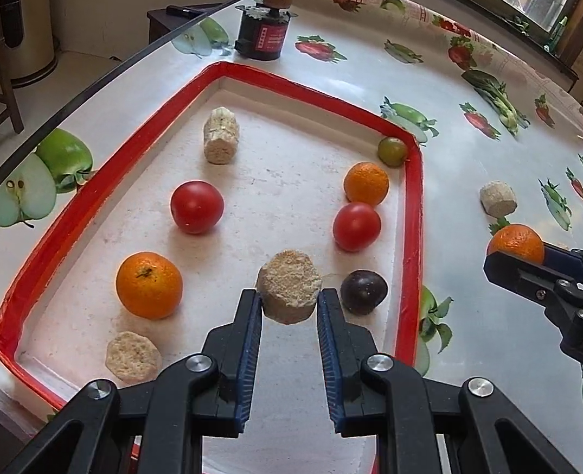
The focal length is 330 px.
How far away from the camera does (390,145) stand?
11.24 inches

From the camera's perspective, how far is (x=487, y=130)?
427 millimetres

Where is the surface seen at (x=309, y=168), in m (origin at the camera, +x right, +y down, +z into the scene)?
(0.015, -0.055, 0.266)

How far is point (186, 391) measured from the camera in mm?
68

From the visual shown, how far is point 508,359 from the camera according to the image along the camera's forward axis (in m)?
0.212

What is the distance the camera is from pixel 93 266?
173 millimetres

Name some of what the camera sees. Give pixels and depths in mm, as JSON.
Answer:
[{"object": "beige corn-cob chunk", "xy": [289, 294], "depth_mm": 118}, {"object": "red-rimmed white tray", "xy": [413, 237], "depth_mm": 224}, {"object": "dark plum", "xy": [363, 290], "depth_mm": 188}, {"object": "green grape", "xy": [392, 150], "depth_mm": 285}]

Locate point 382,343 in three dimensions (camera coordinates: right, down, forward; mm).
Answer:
(56, 67, 195)

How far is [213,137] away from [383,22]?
0.527m

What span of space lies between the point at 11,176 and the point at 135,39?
68.17 inches

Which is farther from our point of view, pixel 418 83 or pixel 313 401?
pixel 418 83

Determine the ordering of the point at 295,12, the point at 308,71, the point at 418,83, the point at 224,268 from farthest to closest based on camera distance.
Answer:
the point at 295,12 → the point at 418,83 → the point at 308,71 → the point at 224,268

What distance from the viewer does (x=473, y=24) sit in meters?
1.030

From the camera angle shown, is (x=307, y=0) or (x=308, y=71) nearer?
(x=308, y=71)

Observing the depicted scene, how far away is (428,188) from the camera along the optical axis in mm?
299

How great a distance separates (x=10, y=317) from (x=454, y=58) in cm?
77.3

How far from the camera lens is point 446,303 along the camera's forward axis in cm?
22.7

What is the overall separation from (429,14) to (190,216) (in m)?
0.581
